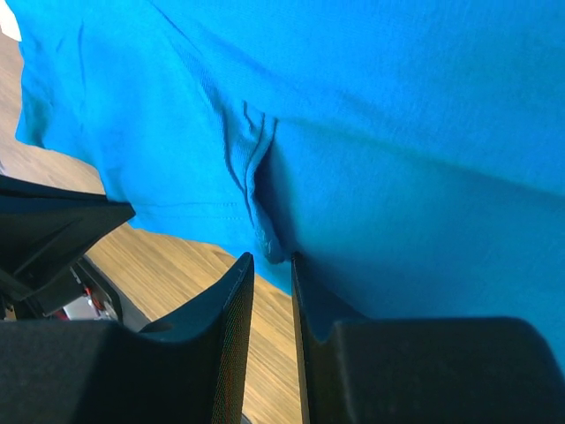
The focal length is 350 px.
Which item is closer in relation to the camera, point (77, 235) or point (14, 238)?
point (14, 238)

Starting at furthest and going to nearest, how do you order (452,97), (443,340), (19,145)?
(19,145), (452,97), (443,340)

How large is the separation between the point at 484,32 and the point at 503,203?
40 mm

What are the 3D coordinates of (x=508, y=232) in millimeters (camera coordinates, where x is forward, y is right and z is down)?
(88, 57, 5)

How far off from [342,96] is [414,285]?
2.53 inches

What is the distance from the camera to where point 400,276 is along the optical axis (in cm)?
11.5

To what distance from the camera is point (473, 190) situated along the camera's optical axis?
0.291 feet

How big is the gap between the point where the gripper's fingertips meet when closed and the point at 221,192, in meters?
0.039

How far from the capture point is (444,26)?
0.076 meters

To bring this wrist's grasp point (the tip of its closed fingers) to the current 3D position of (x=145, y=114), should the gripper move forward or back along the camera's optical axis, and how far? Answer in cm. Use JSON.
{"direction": "forward", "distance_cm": 2.0}

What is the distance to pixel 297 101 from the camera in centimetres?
11.0

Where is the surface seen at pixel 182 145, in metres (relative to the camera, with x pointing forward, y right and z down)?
(0.160, -0.048, -0.032)

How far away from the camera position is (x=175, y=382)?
0.178 ft

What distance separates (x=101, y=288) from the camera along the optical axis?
0.428 m

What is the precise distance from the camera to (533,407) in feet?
0.095

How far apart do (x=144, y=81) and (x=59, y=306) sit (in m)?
0.413

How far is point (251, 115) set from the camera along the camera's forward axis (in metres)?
0.128

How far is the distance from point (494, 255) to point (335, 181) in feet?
0.168

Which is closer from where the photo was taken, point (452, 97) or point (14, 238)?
point (452, 97)

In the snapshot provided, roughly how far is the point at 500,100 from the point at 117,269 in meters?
0.374

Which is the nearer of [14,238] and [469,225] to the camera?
[469,225]

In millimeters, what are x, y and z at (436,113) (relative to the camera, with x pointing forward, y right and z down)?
(85, 37, -25)

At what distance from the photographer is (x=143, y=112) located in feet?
0.558

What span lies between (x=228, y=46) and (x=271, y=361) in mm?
182

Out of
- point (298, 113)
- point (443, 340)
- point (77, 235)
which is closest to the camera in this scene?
point (443, 340)

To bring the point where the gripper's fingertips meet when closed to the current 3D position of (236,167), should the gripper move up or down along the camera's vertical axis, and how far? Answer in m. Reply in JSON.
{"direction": "up", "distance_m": 0.039}

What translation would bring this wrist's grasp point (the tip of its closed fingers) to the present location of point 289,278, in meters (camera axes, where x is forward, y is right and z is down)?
(0.009, 0.008, 0.010)
